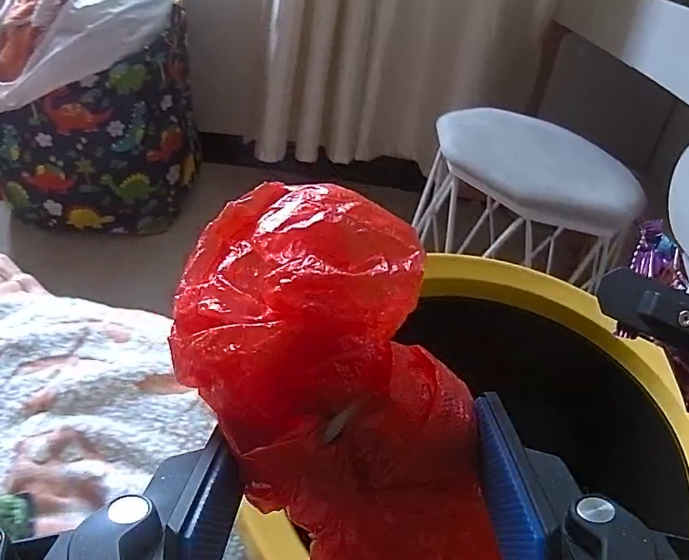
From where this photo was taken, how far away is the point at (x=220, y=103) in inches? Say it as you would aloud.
Forty-nine inches
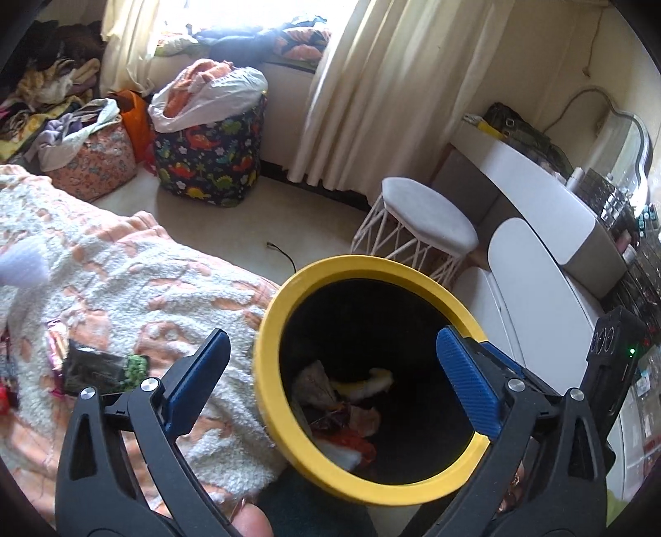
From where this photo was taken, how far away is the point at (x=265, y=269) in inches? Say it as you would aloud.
Thirty-six inches
